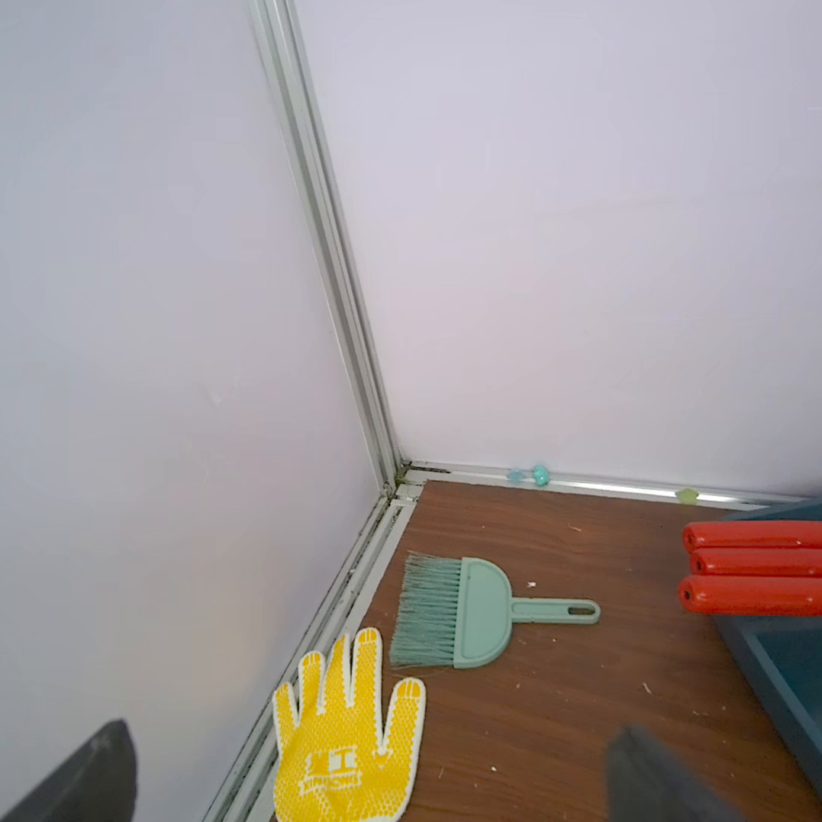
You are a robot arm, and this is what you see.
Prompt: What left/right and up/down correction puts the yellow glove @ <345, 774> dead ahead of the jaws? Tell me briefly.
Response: The move is 1.5 cm left and 32.2 cm down.

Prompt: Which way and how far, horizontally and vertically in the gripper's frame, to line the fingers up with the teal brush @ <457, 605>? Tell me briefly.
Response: You'd move 9.4 cm right and 28.0 cm down.

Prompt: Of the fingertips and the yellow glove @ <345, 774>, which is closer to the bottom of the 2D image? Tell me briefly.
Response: The yellow glove @ <345, 774> is nearer the bottom of the 2D image than the fingertips.

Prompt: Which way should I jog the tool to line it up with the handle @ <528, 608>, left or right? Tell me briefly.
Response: It's right for the handle @ <528, 608>.

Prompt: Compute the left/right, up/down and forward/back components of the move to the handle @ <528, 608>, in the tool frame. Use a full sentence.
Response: It's 15.8 cm right, 26.7 cm down and 31.2 cm forward in the gripper's frame.

